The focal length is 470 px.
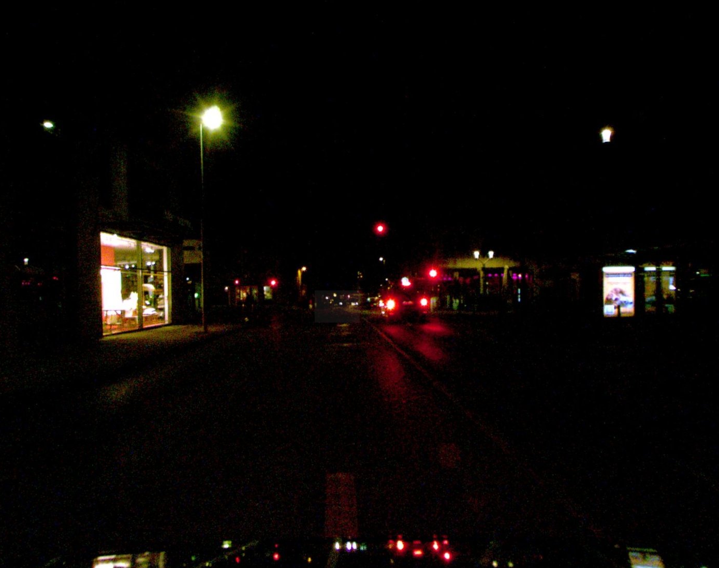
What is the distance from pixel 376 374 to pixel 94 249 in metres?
10.8

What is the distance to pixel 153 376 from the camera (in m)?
9.54

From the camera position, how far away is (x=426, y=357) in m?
11.8

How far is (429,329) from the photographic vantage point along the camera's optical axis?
19790mm

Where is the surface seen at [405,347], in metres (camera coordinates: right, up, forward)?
(1.38, -1.85, 13.74)

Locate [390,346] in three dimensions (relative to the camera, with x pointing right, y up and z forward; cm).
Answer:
(93, -186, 1394)

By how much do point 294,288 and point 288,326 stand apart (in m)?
39.5

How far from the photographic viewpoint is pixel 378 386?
831cm

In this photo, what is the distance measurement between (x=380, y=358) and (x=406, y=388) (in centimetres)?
364

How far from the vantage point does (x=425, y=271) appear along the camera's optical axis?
46.3 meters

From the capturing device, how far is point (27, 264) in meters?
13.9

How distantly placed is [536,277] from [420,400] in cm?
3378

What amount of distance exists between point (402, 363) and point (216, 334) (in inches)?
379

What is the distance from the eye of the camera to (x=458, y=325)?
20.9 m

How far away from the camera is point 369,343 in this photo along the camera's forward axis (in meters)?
15.2

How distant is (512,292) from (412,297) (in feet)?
61.5

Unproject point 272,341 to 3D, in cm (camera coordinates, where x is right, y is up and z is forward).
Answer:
(-299, -202, 1621)

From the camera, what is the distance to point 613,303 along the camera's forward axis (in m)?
18.1
